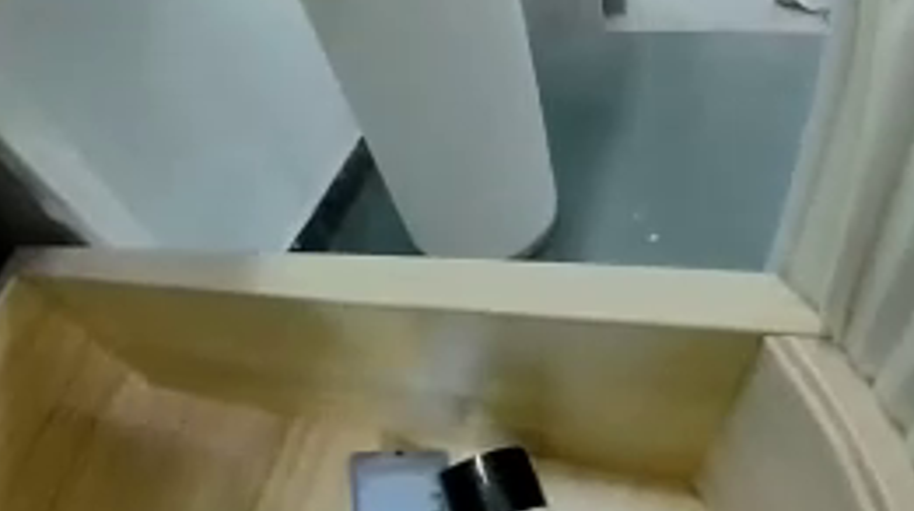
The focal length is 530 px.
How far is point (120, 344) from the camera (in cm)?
22.8
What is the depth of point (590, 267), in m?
0.12
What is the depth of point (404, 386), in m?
0.17
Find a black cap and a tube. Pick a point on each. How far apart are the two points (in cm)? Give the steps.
Black cap: pixel (485, 488), depth ≈ 16.6 cm
Tube: pixel (393, 488), depth ≈ 18.8 cm
Difference across the image ≈ 3.2 cm
Depth difference = 18.8 − 16.6 = 2.2 cm
Straight-line distance = √(difference across the image² + depth difference²) = √(3.2² + 2.2²) = 3.9 cm
